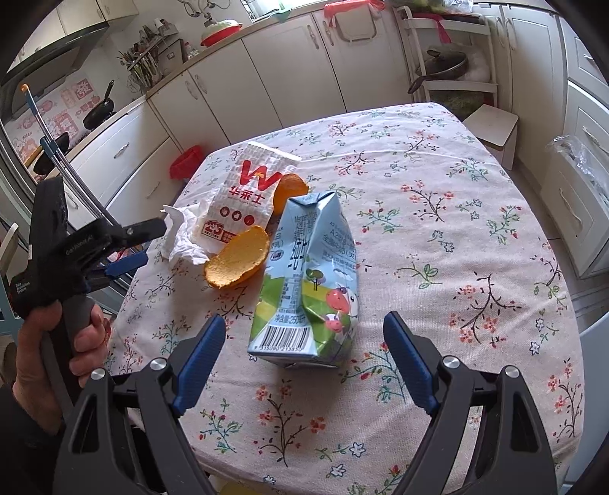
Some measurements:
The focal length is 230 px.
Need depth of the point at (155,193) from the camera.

1.173m.

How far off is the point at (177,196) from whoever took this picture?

1.355m.

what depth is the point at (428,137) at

0.253m.

